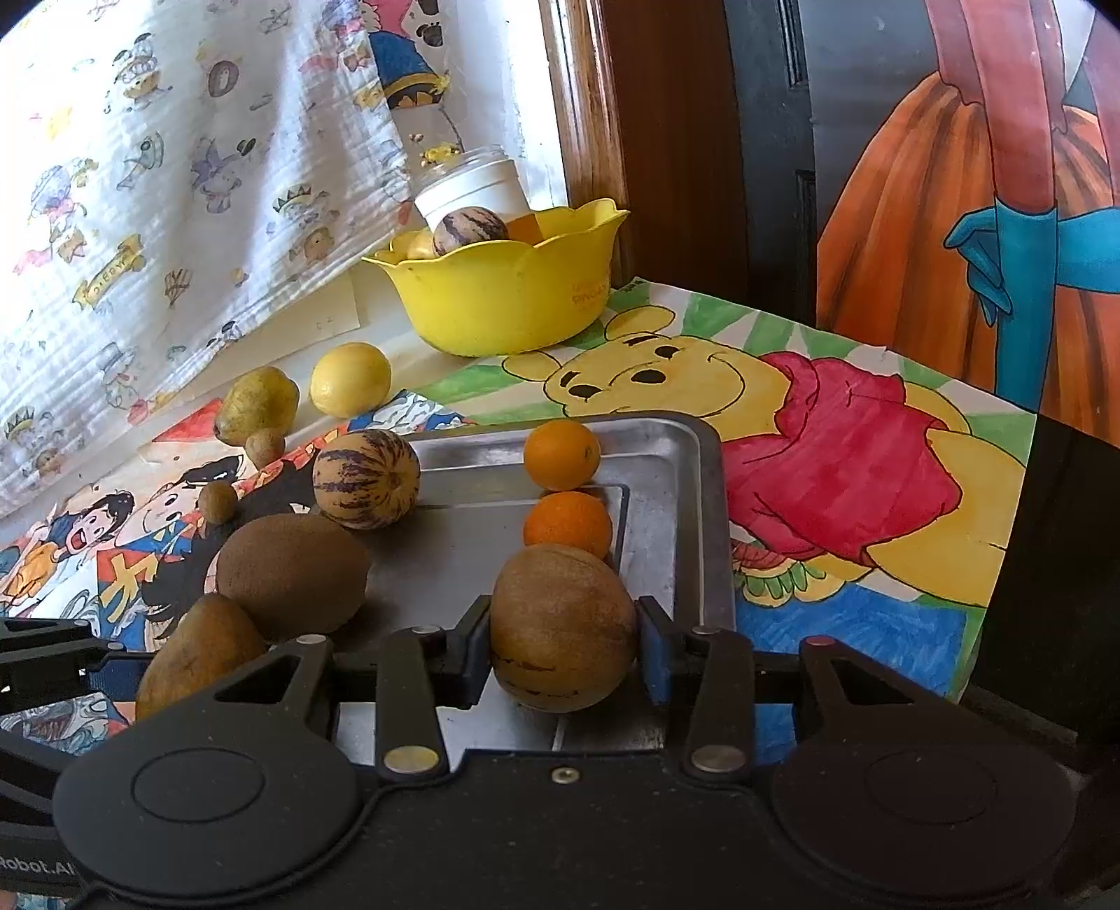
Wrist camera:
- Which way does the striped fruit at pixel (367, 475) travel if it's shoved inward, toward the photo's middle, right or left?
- Right.
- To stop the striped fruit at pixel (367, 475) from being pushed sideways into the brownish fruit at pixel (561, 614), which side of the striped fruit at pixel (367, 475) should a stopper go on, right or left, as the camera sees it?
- Right.
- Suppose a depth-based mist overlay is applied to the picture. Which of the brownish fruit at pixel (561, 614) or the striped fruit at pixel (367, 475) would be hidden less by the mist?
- The brownish fruit.
